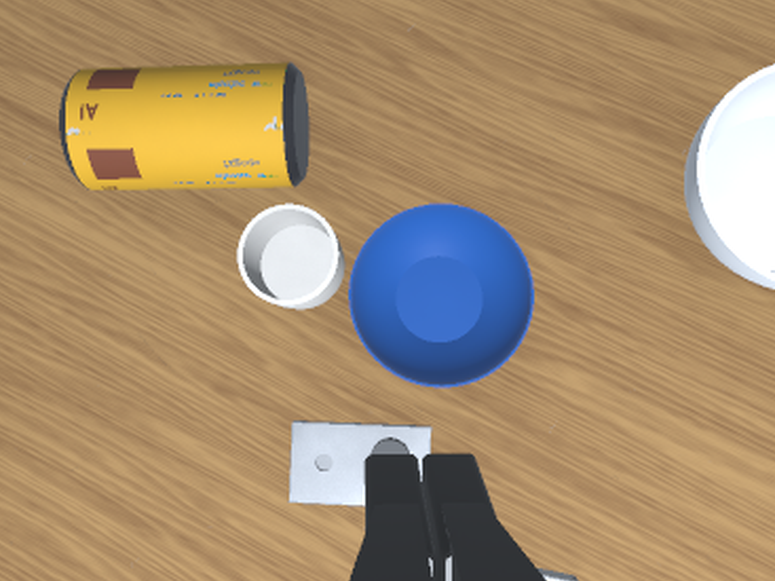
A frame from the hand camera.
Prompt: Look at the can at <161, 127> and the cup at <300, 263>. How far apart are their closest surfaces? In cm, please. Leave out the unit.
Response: 1.3

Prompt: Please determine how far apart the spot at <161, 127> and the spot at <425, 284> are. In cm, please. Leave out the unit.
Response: 16.4

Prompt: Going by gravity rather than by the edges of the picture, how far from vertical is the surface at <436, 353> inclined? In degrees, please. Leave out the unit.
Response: 50

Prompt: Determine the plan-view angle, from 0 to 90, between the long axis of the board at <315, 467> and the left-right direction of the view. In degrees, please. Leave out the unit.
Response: 2

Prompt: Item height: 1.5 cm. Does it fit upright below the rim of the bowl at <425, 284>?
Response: Yes.

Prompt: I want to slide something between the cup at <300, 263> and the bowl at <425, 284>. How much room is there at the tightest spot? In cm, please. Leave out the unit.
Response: 0.7

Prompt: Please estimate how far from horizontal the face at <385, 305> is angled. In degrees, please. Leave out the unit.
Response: 39

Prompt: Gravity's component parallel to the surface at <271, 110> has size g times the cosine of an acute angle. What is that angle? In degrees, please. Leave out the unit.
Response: 86

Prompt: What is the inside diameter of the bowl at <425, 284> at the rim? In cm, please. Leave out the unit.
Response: 9.3

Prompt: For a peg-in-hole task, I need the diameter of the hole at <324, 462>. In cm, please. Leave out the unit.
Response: 0.9

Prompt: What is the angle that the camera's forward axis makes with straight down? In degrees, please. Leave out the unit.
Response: 6

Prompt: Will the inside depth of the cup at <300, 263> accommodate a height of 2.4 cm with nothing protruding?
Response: Yes.

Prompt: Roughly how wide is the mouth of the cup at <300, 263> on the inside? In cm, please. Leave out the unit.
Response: 4.7

